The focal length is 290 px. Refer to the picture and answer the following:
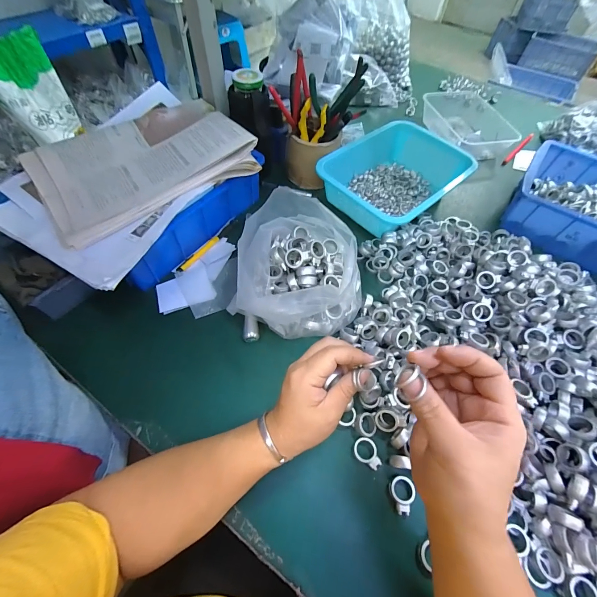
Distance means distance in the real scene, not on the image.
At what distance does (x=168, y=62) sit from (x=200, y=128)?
1619mm

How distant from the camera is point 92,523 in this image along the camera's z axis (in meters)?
0.224

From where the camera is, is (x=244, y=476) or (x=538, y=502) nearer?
(x=244, y=476)

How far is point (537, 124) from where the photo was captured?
0.728 metres

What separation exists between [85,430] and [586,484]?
1.683ft

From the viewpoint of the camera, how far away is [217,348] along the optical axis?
389mm

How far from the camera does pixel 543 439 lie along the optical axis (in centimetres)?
33.0

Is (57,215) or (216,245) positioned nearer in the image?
(57,215)

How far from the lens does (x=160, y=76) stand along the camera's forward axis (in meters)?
1.565

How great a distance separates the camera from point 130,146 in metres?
0.428

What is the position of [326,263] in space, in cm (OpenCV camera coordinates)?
(3.7, -4.7, 37.9)

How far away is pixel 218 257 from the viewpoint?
0.457m

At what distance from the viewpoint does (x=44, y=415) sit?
0.284m

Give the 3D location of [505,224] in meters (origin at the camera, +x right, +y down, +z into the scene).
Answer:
(0.383, -0.137, 0.533)

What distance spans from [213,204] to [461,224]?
16.43 inches

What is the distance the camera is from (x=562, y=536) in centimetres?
27.0

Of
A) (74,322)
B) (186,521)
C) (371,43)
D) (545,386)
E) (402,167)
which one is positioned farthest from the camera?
(371,43)

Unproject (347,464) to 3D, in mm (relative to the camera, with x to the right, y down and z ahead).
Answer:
(55, 187, 325)

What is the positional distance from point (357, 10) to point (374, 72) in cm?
16.0

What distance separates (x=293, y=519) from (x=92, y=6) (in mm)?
1919

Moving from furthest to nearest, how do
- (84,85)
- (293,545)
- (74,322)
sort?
(84,85) > (74,322) > (293,545)

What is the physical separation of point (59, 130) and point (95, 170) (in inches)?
47.39

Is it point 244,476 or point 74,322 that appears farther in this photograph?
point 74,322
